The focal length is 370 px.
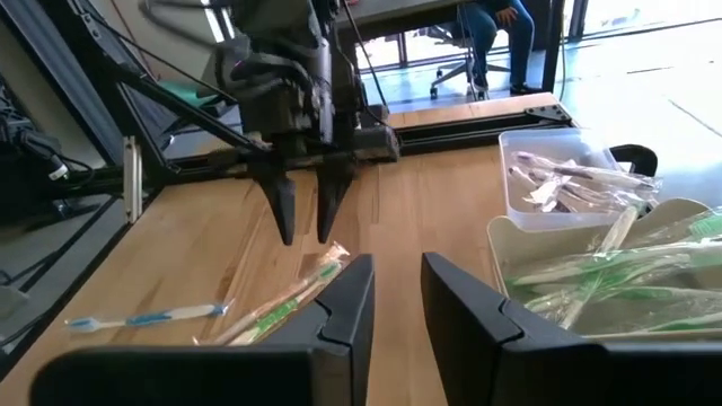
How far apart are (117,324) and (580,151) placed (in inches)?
24.22

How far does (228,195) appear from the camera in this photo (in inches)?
24.82

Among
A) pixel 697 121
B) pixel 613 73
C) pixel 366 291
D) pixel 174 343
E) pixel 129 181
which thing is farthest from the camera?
pixel 613 73

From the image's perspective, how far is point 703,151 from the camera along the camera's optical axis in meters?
1.842

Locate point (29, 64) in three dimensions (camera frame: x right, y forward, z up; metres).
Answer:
(-2.218, 2.377, 0.907)

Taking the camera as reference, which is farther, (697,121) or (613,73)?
(613,73)

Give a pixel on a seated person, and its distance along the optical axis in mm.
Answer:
(490,33), 2510 mm

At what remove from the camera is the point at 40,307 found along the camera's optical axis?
482 mm

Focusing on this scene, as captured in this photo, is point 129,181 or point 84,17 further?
point 129,181

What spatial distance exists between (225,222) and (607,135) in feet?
7.523

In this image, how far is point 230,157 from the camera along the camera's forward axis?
35.1 centimetres

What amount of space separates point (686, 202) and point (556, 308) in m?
0.151

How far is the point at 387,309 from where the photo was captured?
1.284ft

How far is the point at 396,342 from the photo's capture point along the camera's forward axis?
0.359 metres

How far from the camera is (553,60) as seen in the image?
2.426 m

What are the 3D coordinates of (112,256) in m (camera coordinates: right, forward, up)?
(-0.385, 0.544, -0.080)

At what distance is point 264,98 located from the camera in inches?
11.22

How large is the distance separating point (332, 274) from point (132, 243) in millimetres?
347
